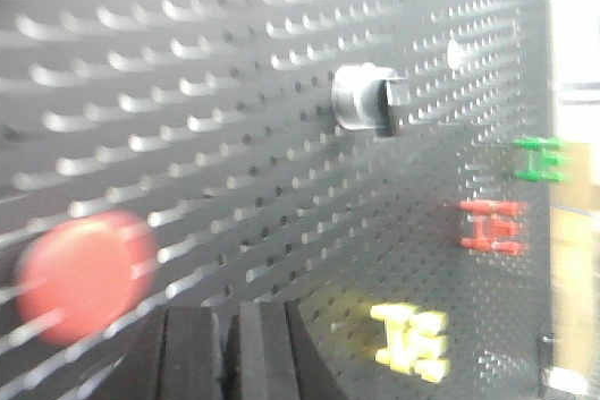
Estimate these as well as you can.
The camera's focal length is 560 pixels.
Could you tell me the width of the smaller red button?
3.8 centimeters
Give the depth of the smaller red button relative to the camera.
18.5 centimeters
how long the smaller red button is?
5.8 centimeters
